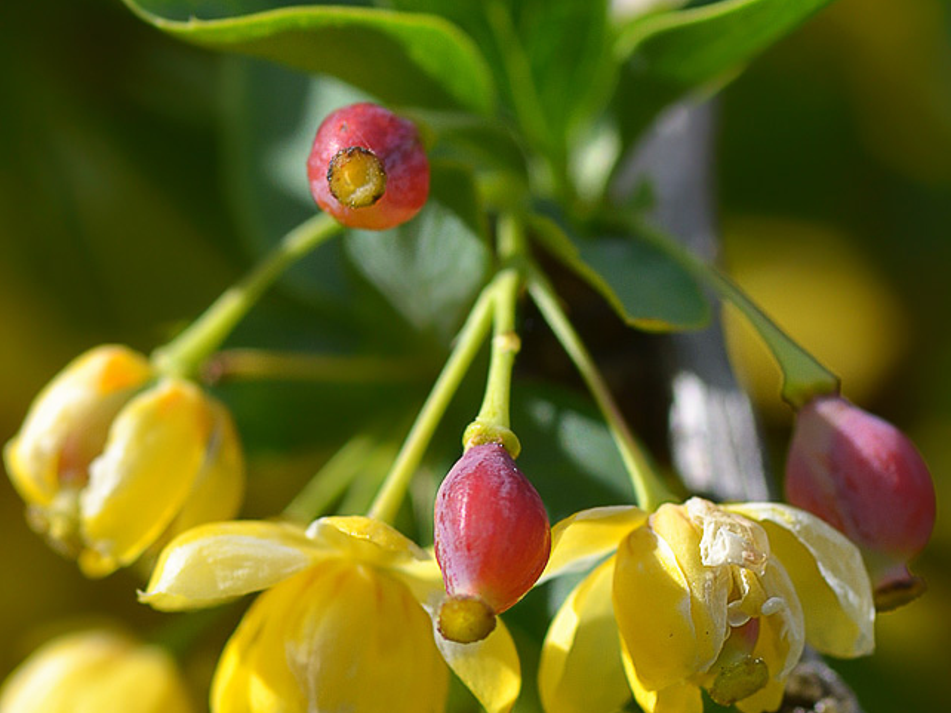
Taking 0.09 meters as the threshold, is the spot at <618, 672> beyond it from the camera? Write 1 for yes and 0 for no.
1

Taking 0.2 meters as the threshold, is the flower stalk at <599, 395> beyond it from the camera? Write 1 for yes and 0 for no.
0

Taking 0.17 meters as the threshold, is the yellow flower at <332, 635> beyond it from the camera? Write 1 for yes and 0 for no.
0

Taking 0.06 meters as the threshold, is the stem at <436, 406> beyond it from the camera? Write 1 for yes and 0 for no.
1

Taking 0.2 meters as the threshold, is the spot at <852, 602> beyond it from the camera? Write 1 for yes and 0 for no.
0

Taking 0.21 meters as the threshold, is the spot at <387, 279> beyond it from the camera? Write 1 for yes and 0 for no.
0

